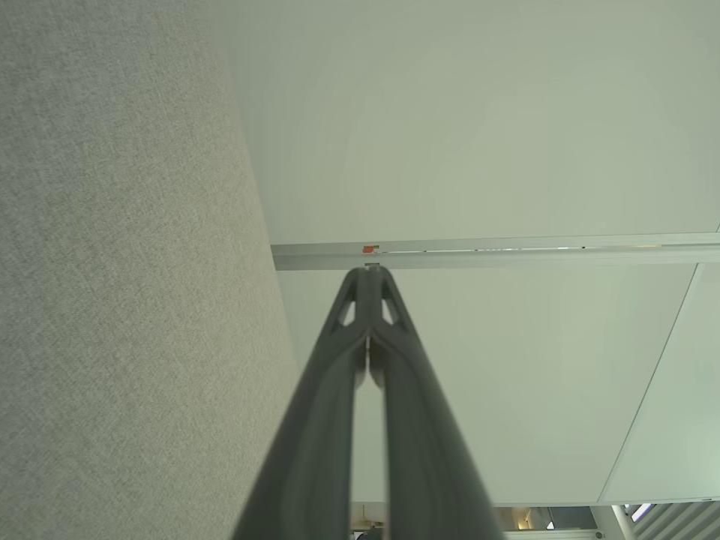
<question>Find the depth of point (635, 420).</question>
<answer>approximately 97.1 centimetres</answer>
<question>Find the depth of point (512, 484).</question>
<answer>approximately 114.6 centimetres</answer>
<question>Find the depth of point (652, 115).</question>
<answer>approximately 62.0 centimetres</answer>
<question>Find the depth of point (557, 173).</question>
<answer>approximately 68.7 centimetres</answer>
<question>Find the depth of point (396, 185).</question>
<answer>approximately 72.3 centimetres</answer>
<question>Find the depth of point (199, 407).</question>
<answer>approximately 28.6 centimetres</answer>
